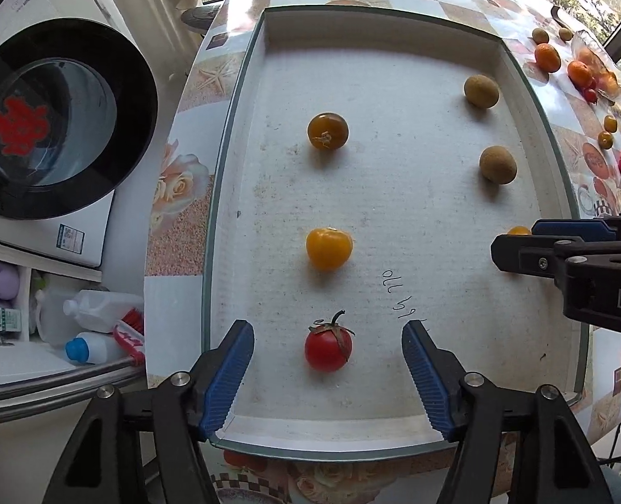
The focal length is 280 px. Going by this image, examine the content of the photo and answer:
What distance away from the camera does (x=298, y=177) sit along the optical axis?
15.4 centimetres

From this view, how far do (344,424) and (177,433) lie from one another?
0.10 m

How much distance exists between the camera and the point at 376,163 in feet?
0.50

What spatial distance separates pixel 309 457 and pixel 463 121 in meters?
0.22

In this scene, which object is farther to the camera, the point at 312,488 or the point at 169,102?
the point at 169,102

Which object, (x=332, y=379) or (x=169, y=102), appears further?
(x=169, y=102)

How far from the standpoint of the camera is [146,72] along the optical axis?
33.5cm

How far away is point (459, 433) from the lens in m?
0.06

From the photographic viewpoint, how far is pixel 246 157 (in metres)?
0.16

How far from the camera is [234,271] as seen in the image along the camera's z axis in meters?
0.14

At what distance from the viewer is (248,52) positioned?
14.5 centimetres

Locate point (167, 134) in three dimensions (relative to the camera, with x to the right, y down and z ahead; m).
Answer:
(-0.515, -0.414, 0.823)

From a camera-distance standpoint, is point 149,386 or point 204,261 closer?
point 204,261

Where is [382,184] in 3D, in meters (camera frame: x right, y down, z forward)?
(0.041, -0.038, 0.150)

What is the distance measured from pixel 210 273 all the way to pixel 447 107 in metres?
0.19

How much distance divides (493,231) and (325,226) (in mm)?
103

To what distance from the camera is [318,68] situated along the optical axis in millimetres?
173

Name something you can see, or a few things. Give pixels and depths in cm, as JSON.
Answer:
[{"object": "red cherry tomato", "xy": [329, 347], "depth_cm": 11.8}, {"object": "brownish tomato", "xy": [327, 131], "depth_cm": 13.9}, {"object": "yellow tomato", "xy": [329, 248], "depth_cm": 12.7}, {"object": "white tray", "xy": [369, 33], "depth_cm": 17.2}]
